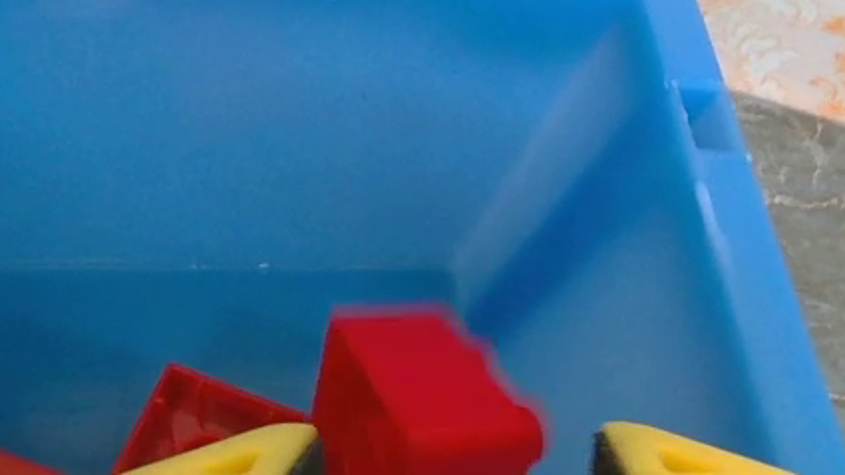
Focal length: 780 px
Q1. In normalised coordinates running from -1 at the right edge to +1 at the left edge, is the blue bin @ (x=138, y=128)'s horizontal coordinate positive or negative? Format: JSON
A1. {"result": "positive"}

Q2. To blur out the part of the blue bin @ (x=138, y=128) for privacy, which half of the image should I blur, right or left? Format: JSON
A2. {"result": "left"}

